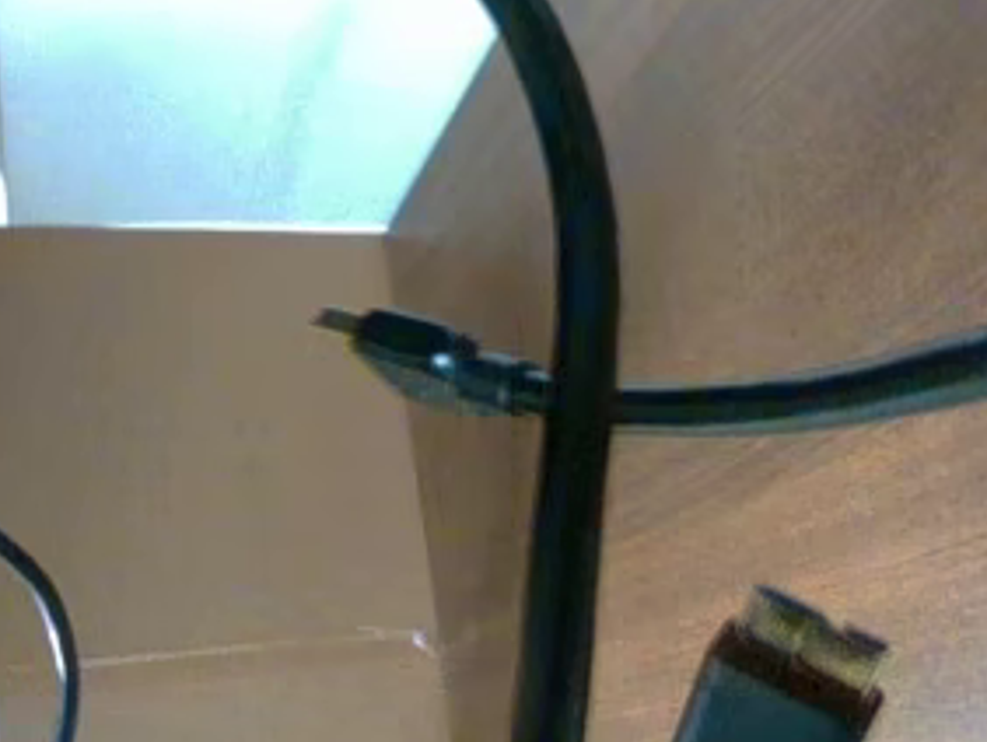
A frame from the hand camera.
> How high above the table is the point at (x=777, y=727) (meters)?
0.292
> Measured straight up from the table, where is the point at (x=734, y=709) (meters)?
0.295
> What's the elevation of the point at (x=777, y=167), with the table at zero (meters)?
0.000
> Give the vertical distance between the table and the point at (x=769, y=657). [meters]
0.292
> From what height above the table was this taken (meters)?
0.352
